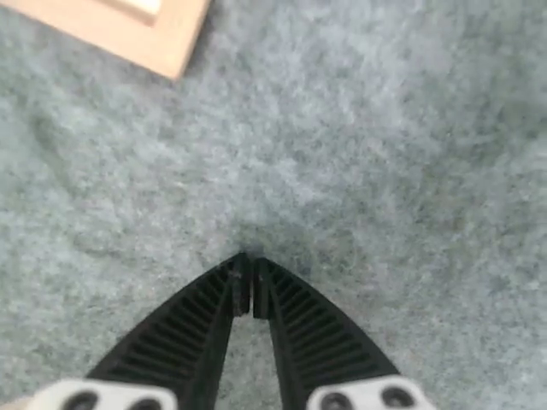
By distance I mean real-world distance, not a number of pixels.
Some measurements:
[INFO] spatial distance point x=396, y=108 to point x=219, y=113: 0.050 meters
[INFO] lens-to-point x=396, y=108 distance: 0.109 meters
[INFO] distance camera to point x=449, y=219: 0.119 meters
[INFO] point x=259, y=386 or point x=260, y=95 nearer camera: point x=260, y=95
